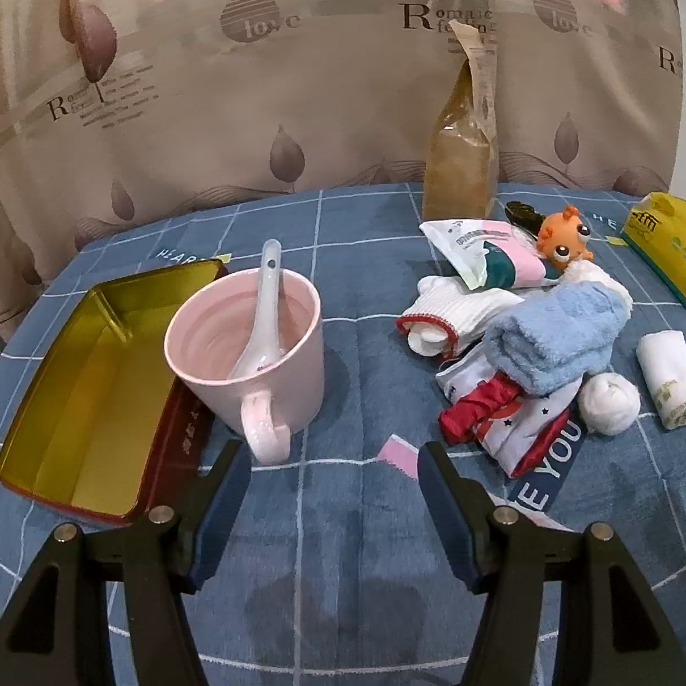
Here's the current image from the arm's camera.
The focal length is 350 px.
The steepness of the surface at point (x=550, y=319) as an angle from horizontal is 8°.
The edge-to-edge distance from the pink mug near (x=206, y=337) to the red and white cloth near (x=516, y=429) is 3in.
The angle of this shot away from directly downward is 44°.
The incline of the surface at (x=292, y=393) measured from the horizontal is 84°.
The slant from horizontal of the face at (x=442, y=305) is 21°.
